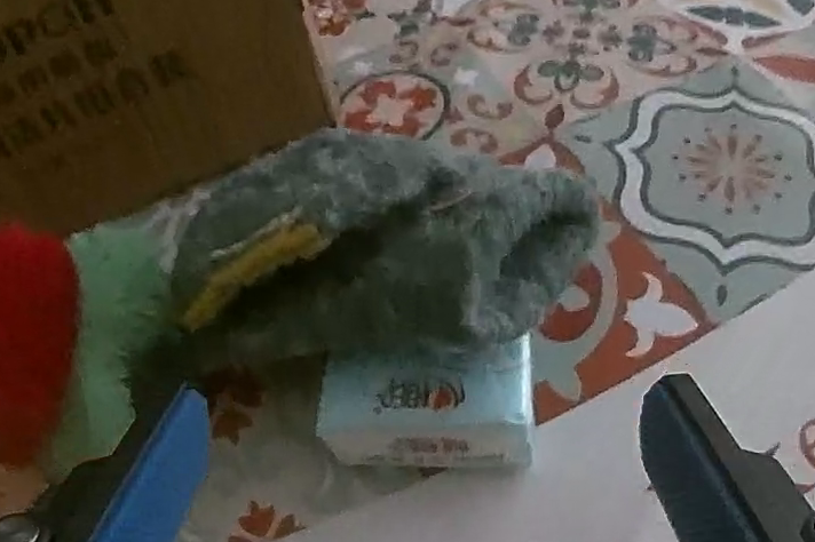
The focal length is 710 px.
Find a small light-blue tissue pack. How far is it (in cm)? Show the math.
Position in the image: (429, 408)
Endpoints: (316, 410), (531, 402)
Span in the image = sqrt((531 - 316)^2 + (410 - 402)^2) = 215 px
Physical span: about 5.3 cm
Distance from the camera = focal length * physical span / span in the image = 710 * 5.3 / 215 = 17.5 cm
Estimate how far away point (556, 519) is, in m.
0.162
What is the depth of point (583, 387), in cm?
18.8
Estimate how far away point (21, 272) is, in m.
0.171
